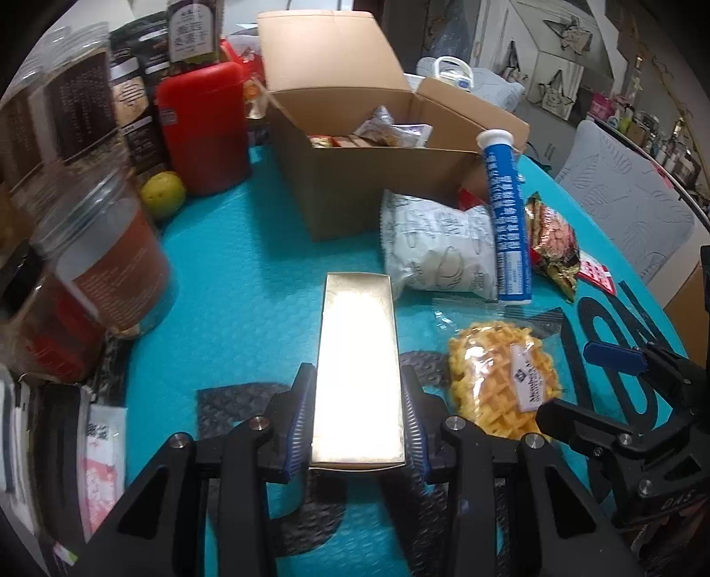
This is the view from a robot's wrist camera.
- Which one is farther, camera-wise: the surface at (573,183) or the surface at (201,158)?
- the surface at (573,183)
- Which one is farther, camera-wise: the surface at (312,100) or the surface at (335,215)?
- the surface at (312,100)
- Which one is farther, camera-wise: the surface at (569,329) or the surface at (244,399)?
- the surface at (569,329)
- how far is it the surface at (312,100) to the surface at (211,123)
- ~0.167 m
- So how far away from us is the surface at (211,123) in this picture?
- ~0.207 m
- Checking: how far is the surface at (335,215) from the surface at (569,329)?
- ~0.234 m
